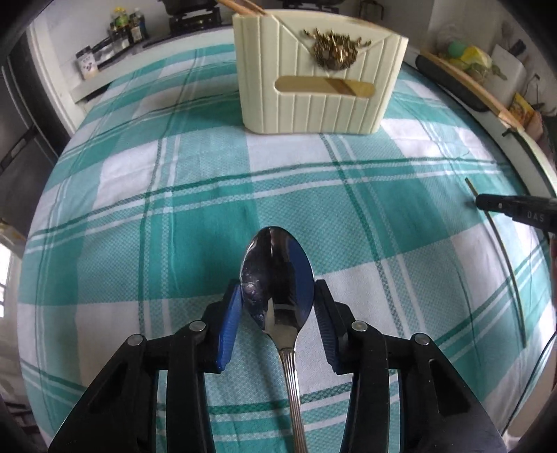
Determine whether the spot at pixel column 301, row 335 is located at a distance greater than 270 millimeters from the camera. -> No.
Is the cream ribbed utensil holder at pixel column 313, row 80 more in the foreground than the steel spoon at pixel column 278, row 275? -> No.
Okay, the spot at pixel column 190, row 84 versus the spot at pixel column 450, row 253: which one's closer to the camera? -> spot at pixel column 450, row 253
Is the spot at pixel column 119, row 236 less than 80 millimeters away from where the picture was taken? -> No.
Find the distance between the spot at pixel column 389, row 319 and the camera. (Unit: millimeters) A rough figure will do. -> 124
